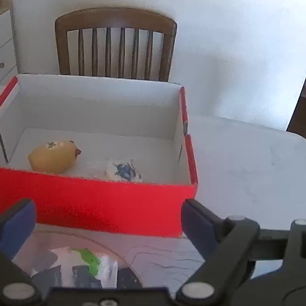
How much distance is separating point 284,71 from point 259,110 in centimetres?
21.3

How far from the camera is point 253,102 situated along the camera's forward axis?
1282 millimetres

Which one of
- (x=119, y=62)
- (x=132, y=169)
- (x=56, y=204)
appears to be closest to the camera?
(x=56, y=204)

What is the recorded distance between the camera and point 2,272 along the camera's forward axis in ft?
0.197

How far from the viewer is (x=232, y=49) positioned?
1130 mm

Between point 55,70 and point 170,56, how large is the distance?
51.8cm

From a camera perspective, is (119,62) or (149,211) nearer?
(149,211)

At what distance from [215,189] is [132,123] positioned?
17.6 centimetres

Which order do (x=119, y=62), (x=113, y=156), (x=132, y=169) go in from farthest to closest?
(x=119, y=62) → (x=113, y=156) → (x=132, y=169)

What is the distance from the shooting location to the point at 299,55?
1109 millimetres

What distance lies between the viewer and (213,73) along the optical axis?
120.9 cm

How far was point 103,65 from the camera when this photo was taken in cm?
115.2

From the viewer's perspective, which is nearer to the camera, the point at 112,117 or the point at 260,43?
the point at 112,117

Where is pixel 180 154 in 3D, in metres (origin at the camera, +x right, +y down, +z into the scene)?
(0.037, 0.002, 0.418)

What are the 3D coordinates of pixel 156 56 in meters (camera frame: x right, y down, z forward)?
(0.017, -0.371, 1.137)

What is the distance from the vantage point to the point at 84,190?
316mm

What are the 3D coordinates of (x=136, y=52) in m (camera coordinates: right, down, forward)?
(-0.057, -0.385, 1.129)

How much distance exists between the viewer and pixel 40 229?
0.369m

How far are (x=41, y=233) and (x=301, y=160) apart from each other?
46.3 cm

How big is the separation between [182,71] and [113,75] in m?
0.285

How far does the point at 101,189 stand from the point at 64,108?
0.746 feet

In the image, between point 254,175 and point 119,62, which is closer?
point 254,175

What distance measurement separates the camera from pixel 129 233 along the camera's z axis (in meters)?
0.381
